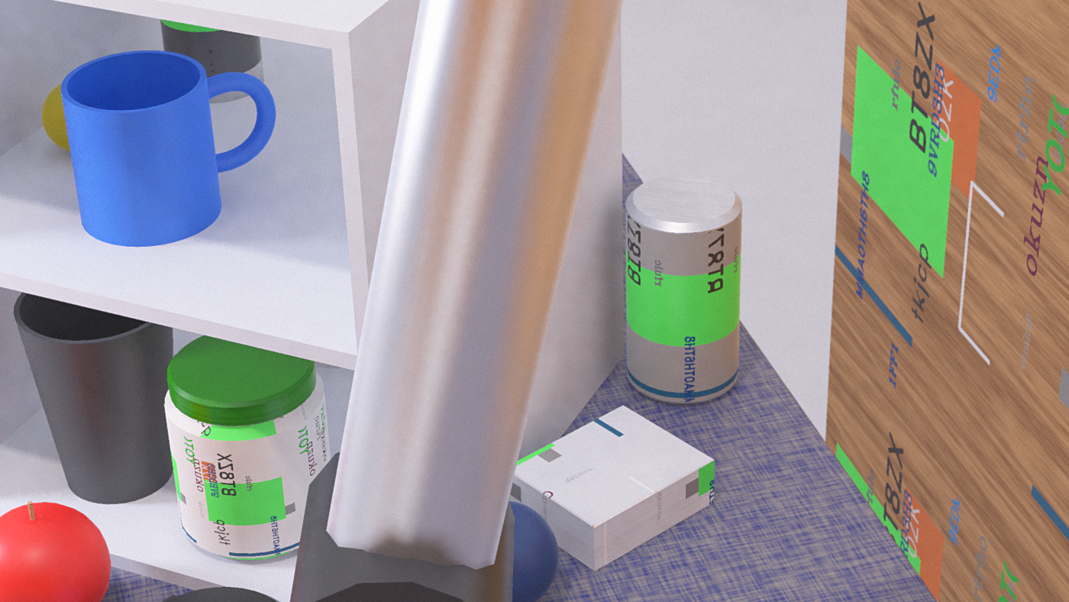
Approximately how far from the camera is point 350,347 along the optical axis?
102.2cm

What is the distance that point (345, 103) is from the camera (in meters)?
0.945

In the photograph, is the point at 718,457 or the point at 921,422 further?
the point at 921,422

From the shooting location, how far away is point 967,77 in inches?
55.83

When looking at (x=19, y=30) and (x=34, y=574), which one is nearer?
(x=34, y=574)

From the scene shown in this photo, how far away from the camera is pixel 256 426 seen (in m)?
1.108

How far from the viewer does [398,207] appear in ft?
2.449

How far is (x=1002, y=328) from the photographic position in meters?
1.429

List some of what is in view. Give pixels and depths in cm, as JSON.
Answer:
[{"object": "jar", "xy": [244, 445], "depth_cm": 110.7}, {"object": "can", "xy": [683, 288], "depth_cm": 123.4}]

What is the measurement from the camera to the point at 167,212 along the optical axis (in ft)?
3.614

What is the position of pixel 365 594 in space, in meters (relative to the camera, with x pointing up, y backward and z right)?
(-0.107, -0.797, -0.062)

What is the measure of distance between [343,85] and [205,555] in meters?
0.327

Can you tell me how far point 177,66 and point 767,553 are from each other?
0.400 m

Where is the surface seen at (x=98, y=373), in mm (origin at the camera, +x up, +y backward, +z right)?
(-38, -1142, -228)

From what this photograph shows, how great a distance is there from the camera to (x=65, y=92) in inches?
42.95

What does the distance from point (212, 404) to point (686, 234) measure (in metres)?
0.286

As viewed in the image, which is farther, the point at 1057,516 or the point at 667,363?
the point at 1057,516

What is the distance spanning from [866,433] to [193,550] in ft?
2.287
